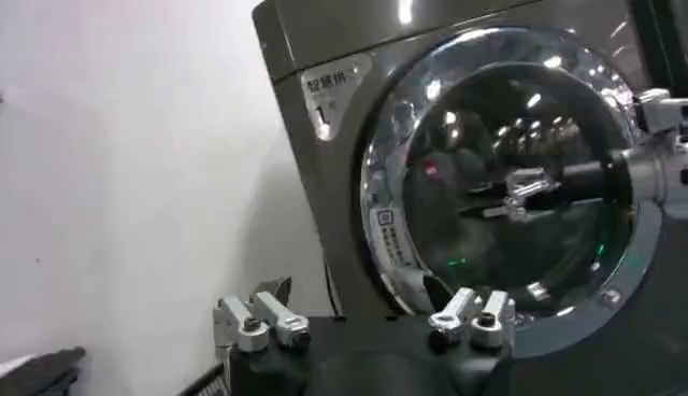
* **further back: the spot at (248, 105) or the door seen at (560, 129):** the spot at (248, 105)
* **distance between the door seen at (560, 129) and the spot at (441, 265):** 30 cm
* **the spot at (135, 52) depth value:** 125 cm
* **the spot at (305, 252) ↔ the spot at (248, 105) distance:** 56 cm
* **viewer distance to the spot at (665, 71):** 61 cm
